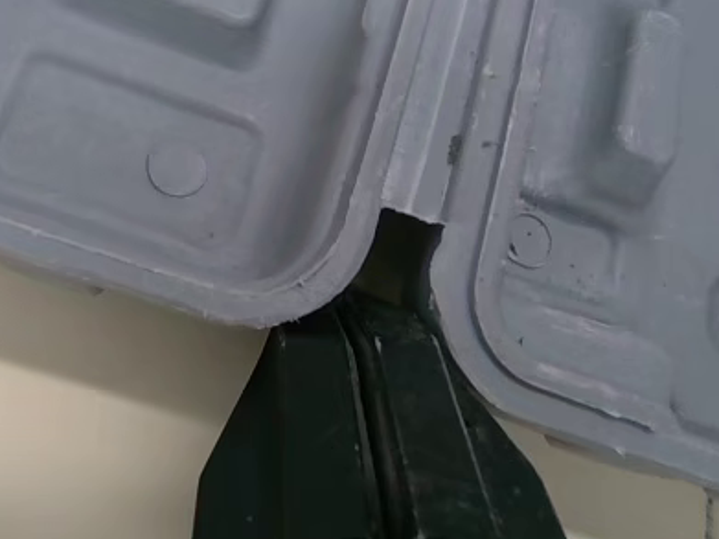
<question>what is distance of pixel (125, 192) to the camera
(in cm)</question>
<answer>9.0 centimeters</answer>
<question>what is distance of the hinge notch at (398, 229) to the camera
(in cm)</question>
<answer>9.1 centimeters</answer>
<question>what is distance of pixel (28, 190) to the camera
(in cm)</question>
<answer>8.5 centimeters</answer>
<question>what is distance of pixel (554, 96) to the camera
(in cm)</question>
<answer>10.9 centimeters</answer>
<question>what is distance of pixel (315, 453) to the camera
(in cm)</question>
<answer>6.1 centimeters</answer>
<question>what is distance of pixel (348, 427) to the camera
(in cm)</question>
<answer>6.5 centimeters</answer>
